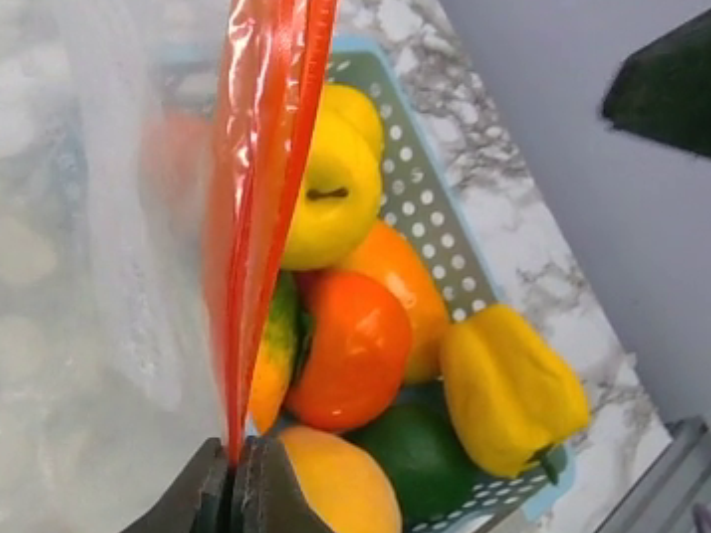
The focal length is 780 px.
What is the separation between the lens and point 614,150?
2.347ft

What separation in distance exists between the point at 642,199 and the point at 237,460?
652 mm

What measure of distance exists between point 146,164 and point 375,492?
0.219 meters

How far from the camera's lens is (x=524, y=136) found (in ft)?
2.483

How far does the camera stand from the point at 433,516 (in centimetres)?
43.2

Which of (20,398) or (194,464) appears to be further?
(20,398)

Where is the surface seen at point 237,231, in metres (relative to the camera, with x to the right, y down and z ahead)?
(-0.018, -0.005, 0.121)

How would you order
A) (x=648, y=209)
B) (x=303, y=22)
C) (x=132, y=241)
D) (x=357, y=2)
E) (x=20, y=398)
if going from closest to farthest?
1. (x=303, y=22)
2. (x=20, y=398)
3. (x=132, y=241)
4. (x=357, y=2)
5. (x=648, y=209)

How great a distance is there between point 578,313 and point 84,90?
0.446 metres

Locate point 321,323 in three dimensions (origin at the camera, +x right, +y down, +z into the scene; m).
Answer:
(-0.018, 0.029, 0.393)

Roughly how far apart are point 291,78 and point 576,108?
25.45 inches

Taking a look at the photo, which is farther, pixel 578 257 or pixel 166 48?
pixel 578 257

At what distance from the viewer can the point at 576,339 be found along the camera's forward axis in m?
0.674

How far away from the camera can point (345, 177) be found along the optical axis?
369mm

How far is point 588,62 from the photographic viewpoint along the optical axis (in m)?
0.709

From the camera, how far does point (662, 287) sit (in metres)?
0.724

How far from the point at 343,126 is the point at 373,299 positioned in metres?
0.087

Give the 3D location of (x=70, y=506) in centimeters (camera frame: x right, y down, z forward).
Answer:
(-13.4, 11.2, 34.6)

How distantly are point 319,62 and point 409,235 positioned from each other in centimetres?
38.7

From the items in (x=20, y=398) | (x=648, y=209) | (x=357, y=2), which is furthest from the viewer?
(x=648, y=209)

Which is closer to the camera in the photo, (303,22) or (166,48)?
(303,22)

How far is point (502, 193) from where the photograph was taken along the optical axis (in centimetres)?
68.5

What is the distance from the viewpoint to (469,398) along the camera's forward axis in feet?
1.387
